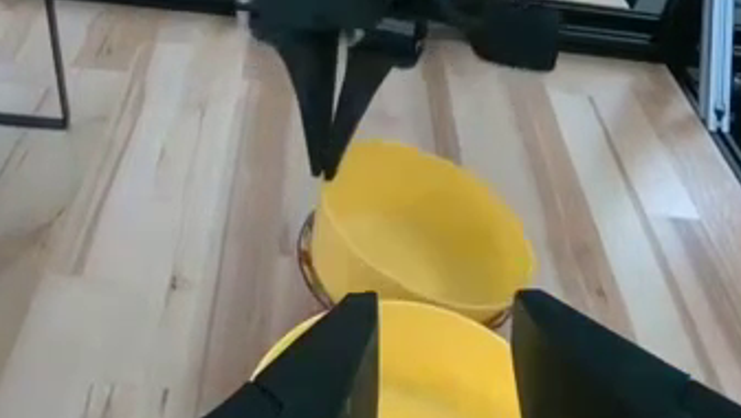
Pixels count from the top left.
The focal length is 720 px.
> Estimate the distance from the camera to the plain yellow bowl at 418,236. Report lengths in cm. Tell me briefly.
Looks like 39.4cm.
